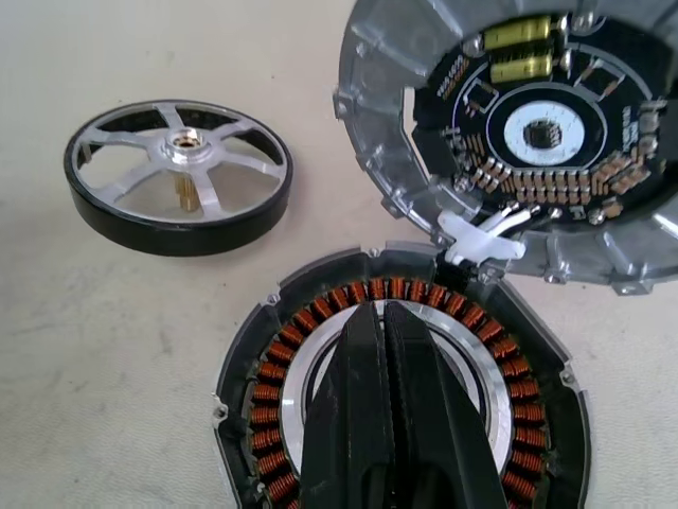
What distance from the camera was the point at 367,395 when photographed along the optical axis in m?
0.07

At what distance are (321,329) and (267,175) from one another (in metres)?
0.09

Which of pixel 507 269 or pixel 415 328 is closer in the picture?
pixel 415 328

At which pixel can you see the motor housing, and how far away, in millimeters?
[559, 429], 102 millimeters

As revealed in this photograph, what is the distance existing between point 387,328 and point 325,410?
0.02m

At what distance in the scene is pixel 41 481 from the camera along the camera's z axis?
4.53 inches

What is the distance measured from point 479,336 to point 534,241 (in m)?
0.03

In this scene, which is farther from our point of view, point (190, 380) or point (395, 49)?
point (190, 380)

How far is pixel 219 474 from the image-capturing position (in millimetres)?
115

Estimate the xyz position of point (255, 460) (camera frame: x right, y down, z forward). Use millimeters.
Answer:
(-20, 51, 101)

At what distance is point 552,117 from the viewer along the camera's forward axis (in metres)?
0.08

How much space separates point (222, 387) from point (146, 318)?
54 millimetres

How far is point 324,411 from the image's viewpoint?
0.07 metres

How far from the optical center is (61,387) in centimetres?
13.1

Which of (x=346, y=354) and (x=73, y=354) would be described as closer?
(x=346, y=354)

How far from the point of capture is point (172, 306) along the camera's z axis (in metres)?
0.15

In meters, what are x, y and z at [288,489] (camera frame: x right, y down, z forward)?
(-0.011, 0.056, 0.098)

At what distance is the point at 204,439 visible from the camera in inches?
4.75
